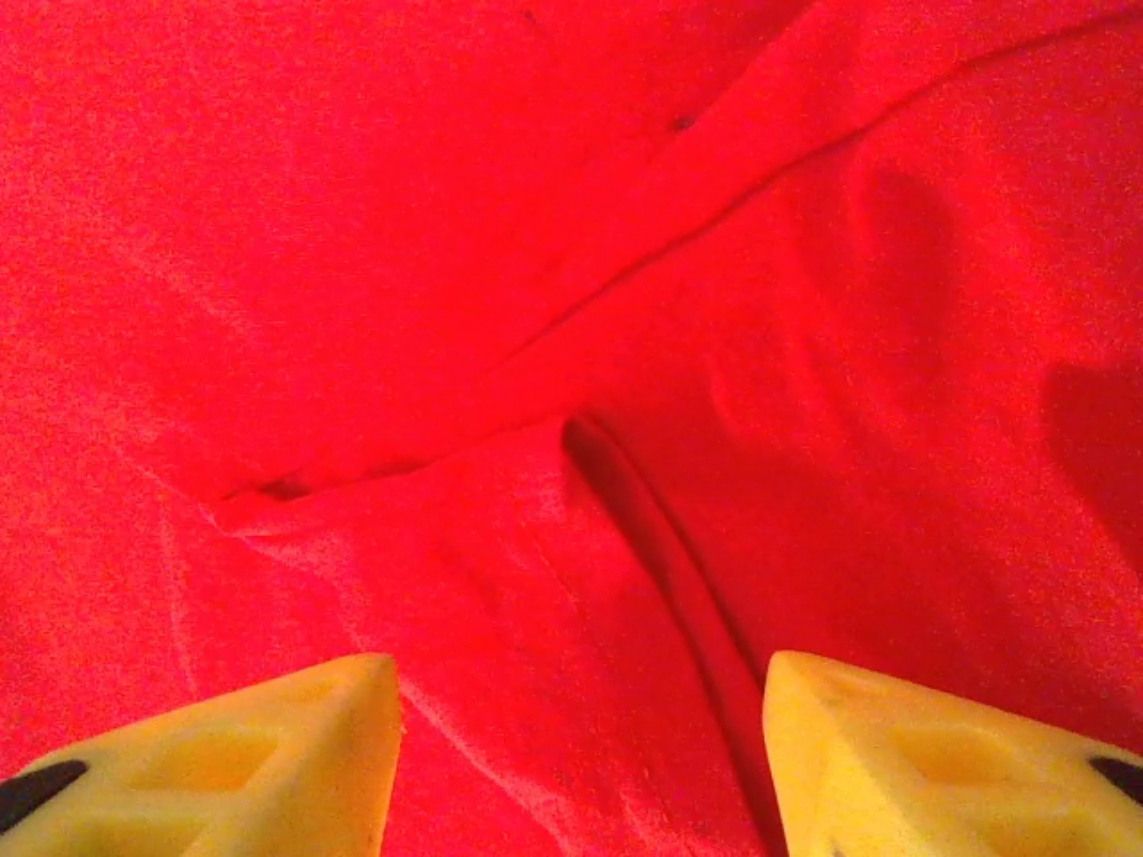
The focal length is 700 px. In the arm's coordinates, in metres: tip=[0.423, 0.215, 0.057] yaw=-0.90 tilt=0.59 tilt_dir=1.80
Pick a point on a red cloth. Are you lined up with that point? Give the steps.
Red cloth: at (568, 356)
Where the gripper would land: (652, 618)
Error right in the picture: about -0.015 m
Error up in the picture: about 0.041 m
Picture right, in the arm's axes = (cos(yaw), sin(yaw)) = (cos(-0.90), sin(-0.90)) = (0.622, -0.783)
Picture up, in the arm's axes = (-sin(yaw), cos(yaw)) = (0.783, 0.622)
Move = error right * picture right + error up * picture up = -0.015 * (0.622, -0.783) + 0.041 * (0.783, 0.622) = (0.023, 0.037) m
Target = tip + move = (0.423, 0.215) + (0.023, 0.037) = (0.446, 0.252) m
Distance to move = sqrt(0.023^2 + 0.037^2) = 0.044 m
Lined up (within 0.02 m)? 0.044 >= 0.02, so no
